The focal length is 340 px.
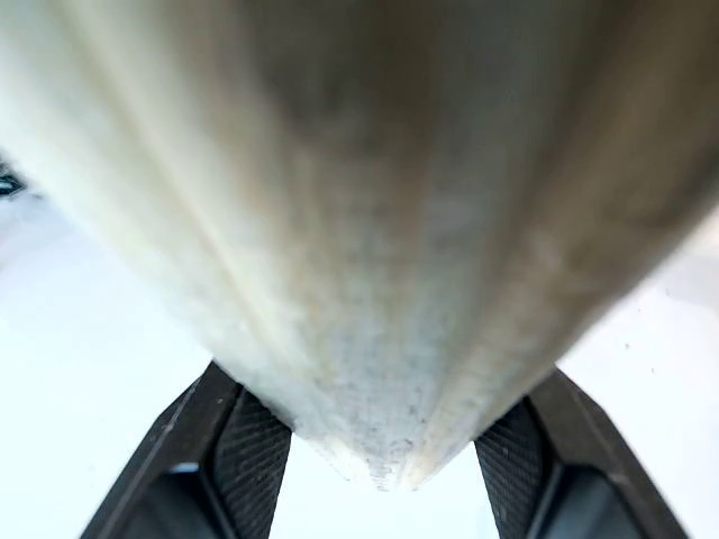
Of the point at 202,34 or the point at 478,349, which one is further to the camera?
the point at 478,349

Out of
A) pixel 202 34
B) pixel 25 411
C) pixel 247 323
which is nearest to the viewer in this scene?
pixel 202 34

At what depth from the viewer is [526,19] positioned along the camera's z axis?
0.119 feet

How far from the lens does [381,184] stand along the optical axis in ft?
0.143

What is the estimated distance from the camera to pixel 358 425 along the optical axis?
0.233 feet

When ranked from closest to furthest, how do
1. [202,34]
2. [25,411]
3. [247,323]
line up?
[202,34]
[247,323]
[25,411]

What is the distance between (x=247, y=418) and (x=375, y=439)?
0.092ft

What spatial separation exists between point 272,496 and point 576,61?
0.090 metres

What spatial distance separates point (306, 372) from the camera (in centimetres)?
6.3

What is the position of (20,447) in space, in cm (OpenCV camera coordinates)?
(-34.9, 15.7, 33.4)

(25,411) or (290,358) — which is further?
(25,411)

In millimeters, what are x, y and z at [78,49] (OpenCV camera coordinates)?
(-36, -30, 41)

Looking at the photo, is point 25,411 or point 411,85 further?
point 25,411

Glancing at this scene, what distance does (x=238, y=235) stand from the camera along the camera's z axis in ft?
0.160

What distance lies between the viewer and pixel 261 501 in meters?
0.069

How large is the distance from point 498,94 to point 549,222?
18mm

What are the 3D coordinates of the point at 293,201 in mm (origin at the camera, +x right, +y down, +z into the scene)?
(-10, -12, 46)

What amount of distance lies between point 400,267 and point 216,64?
34mm

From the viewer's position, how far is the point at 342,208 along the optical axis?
0.045m

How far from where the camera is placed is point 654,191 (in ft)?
0.154

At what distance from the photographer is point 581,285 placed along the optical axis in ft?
0.176

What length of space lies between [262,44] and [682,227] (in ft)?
0.211
